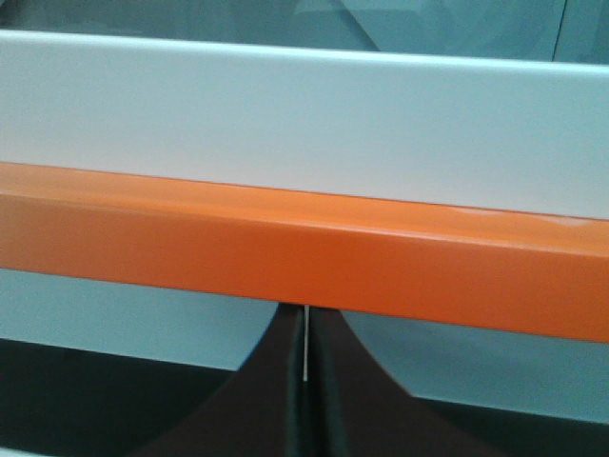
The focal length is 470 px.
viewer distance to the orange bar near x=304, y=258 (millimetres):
106
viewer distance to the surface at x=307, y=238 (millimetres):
106
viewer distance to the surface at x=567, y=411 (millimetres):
194
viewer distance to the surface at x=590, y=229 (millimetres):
110
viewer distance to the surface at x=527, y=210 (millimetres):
118
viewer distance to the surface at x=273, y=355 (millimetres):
88
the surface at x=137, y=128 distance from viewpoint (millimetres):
124
